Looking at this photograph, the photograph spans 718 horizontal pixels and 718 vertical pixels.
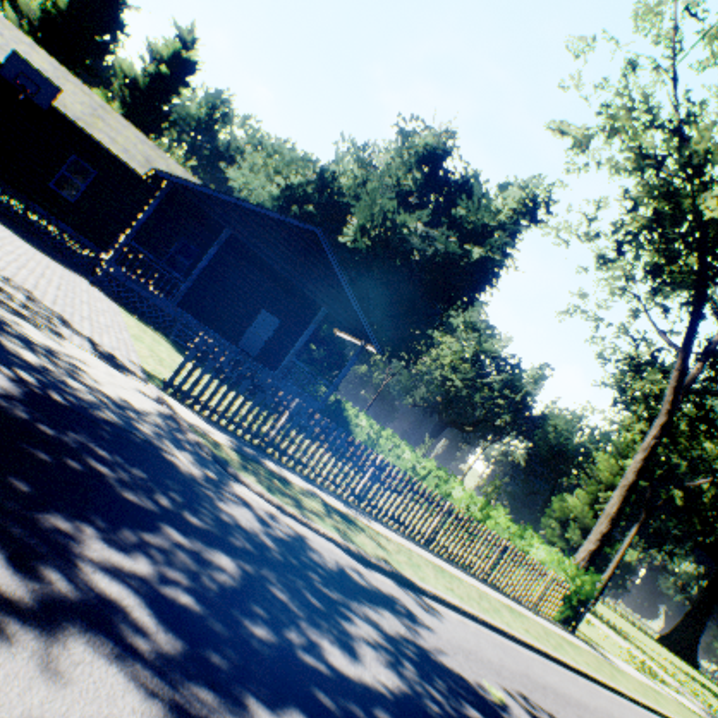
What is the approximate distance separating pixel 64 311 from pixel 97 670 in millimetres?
10029

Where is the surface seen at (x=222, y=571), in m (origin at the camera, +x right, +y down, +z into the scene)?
(-1.16, 1.81, 4.69)

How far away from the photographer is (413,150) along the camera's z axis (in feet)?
141

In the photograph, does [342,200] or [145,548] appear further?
[342,200]

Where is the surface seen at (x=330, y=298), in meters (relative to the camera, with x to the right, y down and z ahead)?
(-1.16, -2.53, 23.02)

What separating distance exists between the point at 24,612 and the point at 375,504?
10.1 m

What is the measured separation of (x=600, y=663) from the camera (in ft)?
46.2

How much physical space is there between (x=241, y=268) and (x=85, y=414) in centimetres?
2083

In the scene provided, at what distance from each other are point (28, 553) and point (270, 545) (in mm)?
3189

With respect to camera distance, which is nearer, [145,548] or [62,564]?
[62,564]

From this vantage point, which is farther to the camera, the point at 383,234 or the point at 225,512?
the point at 383,234

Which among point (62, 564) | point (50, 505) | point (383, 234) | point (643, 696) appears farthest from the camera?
point (383, 234)

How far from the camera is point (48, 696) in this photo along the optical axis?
2.39 m

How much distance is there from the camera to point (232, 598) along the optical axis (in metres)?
4.35

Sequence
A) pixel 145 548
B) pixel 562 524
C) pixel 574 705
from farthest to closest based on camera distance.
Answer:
pixel 562 524 > pixel 574 705 > pixel 145 548

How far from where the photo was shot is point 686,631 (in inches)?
2558

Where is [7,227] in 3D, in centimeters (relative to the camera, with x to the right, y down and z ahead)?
(-1173, -438, 1880)

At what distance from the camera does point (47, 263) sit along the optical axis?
659 inches

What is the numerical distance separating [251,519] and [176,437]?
186cm

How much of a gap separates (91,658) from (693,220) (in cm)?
2289

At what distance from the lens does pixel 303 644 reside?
4381 mm

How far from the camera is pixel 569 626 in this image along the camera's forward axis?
16.8 meters

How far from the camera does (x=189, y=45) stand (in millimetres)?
57444
